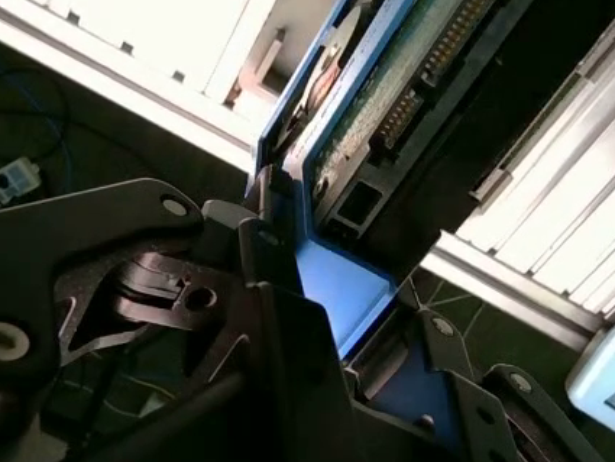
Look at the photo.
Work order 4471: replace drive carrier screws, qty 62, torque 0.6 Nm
Query: How far from the camera would you say the spot at pixel <437, 213> is? Answer in millimeters.
Result: about 131 millimetres
Query: Quick one: depth of the spot at pixel <567, 200>? Answer in millimeters.
Result: about 454 millimetres
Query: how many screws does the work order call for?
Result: 62 screws
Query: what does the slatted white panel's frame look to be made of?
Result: It looks like light-coloured metal.
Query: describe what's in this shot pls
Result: A black robotic gripper is at a blue-edged piece of hardware with exposed connectors, with bright white slatted panels and a dark floor behind it.
Query: Which is nearest the camera out of the spot at <417, 57> and the spot at pixel <284, 429>?
Result: the spot at pixel <284, 429>
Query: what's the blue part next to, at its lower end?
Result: the black gripper fingers
